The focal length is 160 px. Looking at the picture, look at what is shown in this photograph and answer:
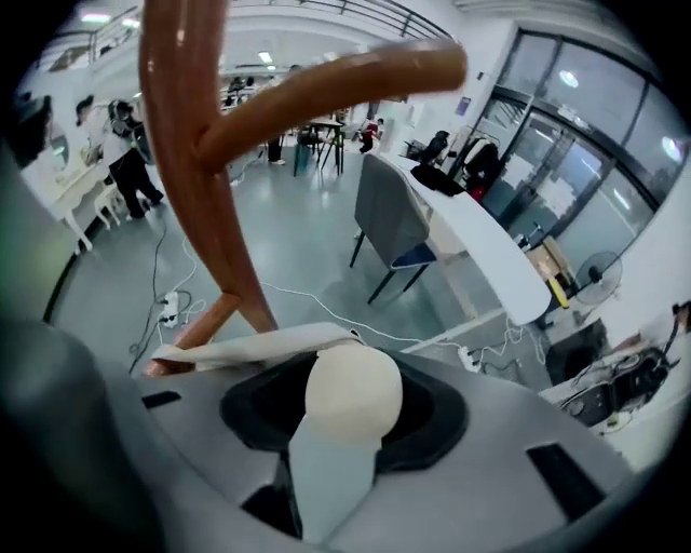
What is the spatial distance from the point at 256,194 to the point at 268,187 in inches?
8.90

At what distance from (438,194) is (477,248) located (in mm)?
359

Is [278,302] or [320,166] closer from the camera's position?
[278,302]

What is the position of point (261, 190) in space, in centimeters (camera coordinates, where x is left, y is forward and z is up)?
(99.8, 171.3, 96.9)

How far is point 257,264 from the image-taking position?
3.662 ft

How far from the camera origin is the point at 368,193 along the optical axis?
2.174 feet

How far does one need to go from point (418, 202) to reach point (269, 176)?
2267 millimetres

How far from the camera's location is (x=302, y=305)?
1.005 meters

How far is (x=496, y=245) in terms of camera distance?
1.772ft

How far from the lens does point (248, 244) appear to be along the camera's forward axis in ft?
3.963

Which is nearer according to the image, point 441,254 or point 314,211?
point 441,254

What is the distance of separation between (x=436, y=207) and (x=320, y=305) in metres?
0.843

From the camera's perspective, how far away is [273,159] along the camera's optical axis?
2328 millimetres

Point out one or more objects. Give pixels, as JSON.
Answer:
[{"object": "slanted peg", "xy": [336, 85]}, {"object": "cream strap", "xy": [243, 345]}]

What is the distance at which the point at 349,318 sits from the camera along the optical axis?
3.341 ft

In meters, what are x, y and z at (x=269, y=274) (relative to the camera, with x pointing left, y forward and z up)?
(0.532, 1.083, -0.025)

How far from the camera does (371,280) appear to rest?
1.244 metres

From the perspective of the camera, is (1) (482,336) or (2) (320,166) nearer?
(1) (482,336)
